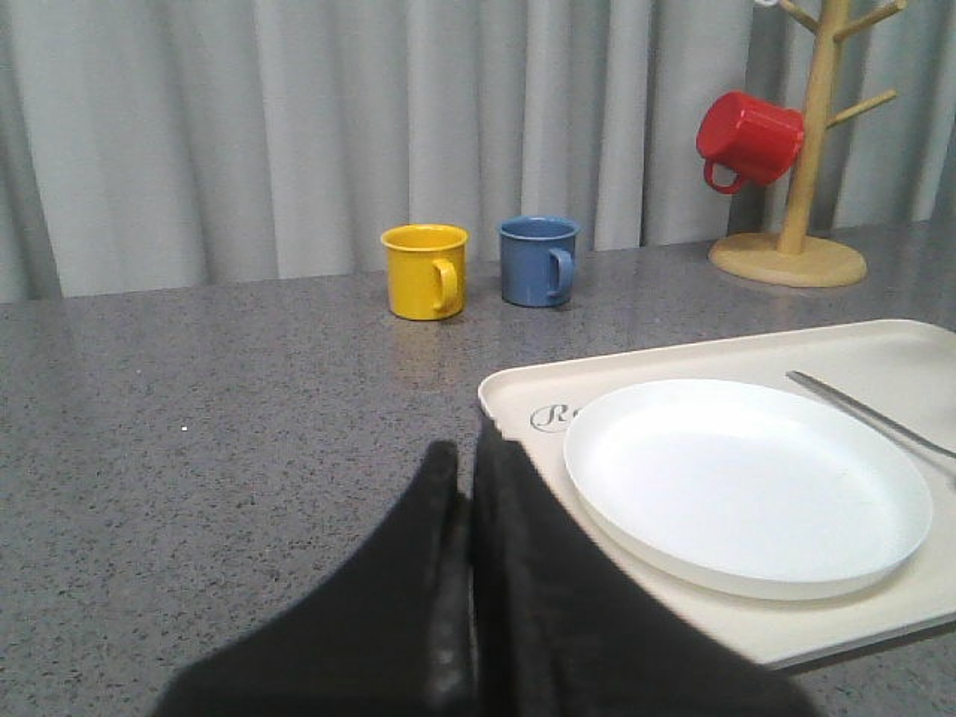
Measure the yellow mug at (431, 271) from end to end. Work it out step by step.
Real size ≈ 6.8 cm
Edges: (387, 271), (463, 271)
Size in pixels = 463 - 387 = 76 px
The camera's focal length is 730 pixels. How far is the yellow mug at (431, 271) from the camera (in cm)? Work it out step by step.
Depth = focal length × real size / size in pixels = 730 × 6.8 / 76 = 65.3 cm
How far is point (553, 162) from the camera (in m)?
0.779
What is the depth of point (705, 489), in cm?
40.3
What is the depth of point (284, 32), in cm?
66.7
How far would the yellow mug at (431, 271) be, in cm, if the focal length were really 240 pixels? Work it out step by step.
Depth = focal length × real size / size in pixels = 240 × 6.8 / 76 = 21.5 cm
